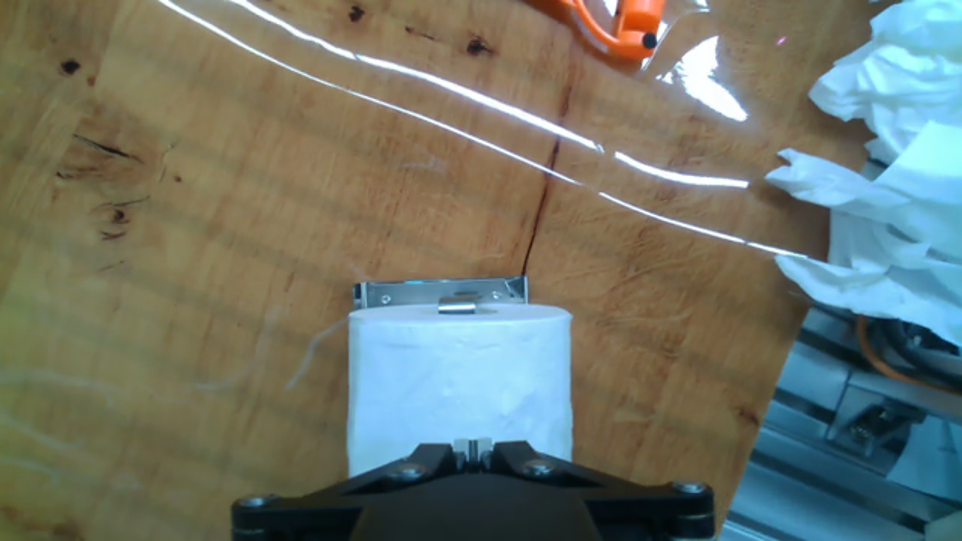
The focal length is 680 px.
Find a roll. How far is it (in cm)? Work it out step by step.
Location: (459, 376)
Edges: (349, 391), (570, 387)
Size in pixels = sqrt((570 - 349)^2 + (391 - 387)^2) = 221 px
Real size ≈ 10.0 cm
Distance = focal length * real size / size in pixels = 680 * 10.0 / 221 = 30.8 cm
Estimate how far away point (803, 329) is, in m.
0.42
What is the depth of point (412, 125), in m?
0.40
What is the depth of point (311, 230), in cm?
39.8
